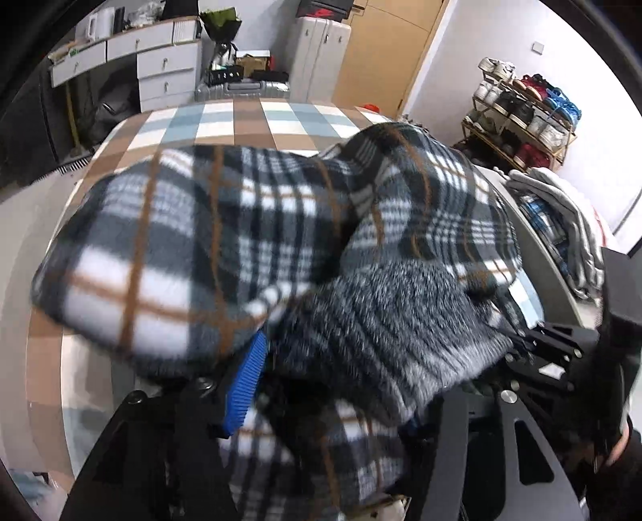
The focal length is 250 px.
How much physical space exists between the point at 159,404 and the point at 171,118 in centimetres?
53.8

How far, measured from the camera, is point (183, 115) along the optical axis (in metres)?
0.38

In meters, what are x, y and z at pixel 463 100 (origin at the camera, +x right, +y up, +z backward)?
(1.032, 1.245, -1.236)

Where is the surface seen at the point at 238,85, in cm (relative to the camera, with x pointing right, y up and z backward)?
(-36.2, 82.1, -81.4)

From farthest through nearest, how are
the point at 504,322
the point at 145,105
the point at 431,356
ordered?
the point at 145,105
the point at 504,322
the point at 431,356

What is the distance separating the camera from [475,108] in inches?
40.41

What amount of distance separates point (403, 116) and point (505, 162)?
3.279 feet

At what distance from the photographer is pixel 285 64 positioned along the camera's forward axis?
1018mm

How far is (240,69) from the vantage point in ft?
2.55

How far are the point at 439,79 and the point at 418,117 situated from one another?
0.42 metres

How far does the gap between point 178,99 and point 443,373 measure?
1508 millimetres

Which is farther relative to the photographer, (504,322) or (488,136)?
(488,136)

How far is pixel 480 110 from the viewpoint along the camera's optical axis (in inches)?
40.35

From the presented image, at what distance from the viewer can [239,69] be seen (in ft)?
2.54

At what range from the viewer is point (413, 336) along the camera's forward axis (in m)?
0.09

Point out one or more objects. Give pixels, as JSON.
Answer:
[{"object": "white suitcase", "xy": [317, 56]}, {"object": "large garment", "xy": [225, 241]}, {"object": "shoe rack", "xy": [521, 116]}]

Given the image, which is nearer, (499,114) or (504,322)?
(504,322)

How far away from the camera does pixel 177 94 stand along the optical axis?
883 millimetres
